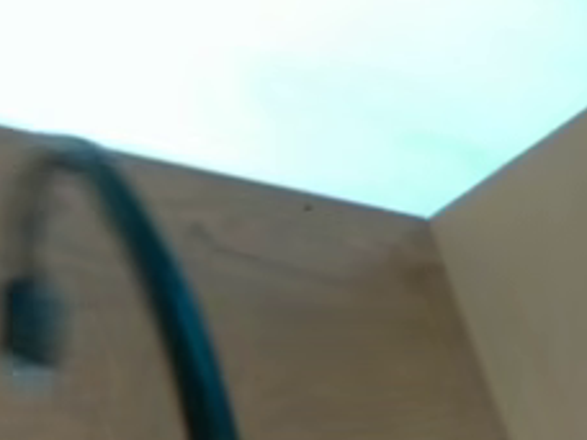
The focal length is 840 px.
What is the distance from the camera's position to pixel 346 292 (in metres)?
0.862

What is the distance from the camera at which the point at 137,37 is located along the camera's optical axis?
623 mm

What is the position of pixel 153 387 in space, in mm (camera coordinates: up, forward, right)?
(-129, 638, -109)

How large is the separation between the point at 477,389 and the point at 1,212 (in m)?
0.565

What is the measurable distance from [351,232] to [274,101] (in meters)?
0.229

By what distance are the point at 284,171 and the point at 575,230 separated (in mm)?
325

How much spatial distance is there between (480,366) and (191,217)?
1.332 feet

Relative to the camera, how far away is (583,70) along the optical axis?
84.4cm

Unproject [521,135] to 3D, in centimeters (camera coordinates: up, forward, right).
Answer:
(9.2, 92.8, 24.8)

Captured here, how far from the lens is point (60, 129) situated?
27.26 inches

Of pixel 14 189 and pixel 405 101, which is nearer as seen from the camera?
pixel 14 189

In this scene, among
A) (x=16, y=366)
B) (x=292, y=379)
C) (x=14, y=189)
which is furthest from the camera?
(x=292, y=379)

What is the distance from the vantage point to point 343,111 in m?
0.787

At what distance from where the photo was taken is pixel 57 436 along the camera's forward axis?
563 mm

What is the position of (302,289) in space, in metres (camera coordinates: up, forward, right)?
(-0.069, 0.819, 0.008)

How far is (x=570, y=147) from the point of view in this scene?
93.1cm

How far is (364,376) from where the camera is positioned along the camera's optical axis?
0.814 meters

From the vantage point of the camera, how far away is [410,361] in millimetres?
880

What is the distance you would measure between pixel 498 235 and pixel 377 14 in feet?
1.280

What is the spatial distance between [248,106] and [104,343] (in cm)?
24.7

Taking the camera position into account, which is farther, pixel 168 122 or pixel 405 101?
pixel 405 101

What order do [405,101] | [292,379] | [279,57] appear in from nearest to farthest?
[279,57] → [292,379] → [405,101]

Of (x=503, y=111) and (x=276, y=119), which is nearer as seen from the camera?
(x=276, y=119)
